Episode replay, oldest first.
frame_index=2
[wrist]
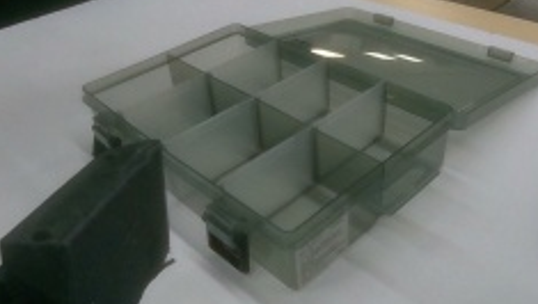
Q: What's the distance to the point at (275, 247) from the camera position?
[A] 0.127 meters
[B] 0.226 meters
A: [B]
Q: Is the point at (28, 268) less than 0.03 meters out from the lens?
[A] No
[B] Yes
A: [A]
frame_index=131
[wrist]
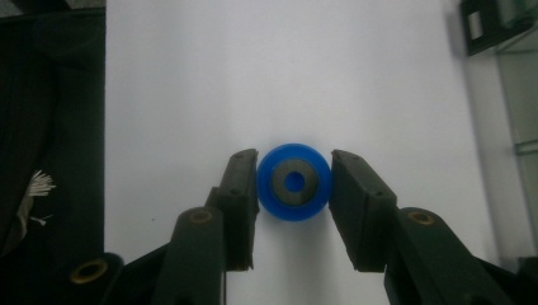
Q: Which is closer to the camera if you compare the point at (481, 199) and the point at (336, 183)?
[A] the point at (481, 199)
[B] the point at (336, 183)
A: [B]
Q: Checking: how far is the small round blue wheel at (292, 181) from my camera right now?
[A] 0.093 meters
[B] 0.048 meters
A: [A]
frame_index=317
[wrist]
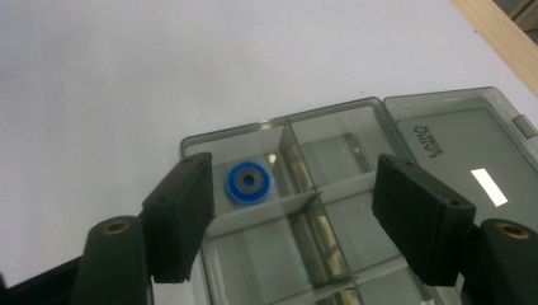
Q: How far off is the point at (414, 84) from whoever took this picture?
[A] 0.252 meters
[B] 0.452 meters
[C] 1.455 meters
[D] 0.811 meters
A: [A]
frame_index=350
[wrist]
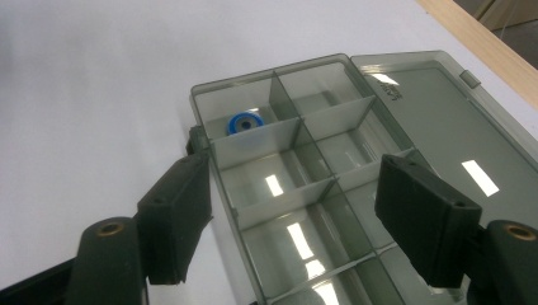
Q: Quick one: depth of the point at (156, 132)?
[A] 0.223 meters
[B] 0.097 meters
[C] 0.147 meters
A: [A]
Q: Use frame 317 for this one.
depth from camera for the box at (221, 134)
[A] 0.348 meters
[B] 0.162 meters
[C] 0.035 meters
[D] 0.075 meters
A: [B]
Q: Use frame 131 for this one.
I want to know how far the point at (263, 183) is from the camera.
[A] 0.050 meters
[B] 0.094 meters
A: [B]
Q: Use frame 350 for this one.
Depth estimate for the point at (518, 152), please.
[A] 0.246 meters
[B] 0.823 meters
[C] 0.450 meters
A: [A]
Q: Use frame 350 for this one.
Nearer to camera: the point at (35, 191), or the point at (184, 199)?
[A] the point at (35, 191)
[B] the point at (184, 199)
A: [B]
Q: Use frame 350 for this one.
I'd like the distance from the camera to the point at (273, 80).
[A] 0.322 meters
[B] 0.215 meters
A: [B]
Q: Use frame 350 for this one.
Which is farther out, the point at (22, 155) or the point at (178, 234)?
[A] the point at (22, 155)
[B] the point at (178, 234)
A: [A]
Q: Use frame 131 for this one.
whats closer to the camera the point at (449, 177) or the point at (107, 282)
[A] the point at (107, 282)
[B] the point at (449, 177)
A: [A]
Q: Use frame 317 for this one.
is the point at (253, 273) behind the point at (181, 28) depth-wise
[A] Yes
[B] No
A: [B]
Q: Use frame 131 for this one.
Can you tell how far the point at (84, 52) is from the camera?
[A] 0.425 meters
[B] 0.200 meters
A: [B]
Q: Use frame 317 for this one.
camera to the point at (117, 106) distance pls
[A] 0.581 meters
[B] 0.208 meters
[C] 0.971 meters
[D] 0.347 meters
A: [B]
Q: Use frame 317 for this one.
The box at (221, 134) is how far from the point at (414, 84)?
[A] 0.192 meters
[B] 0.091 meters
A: [A]
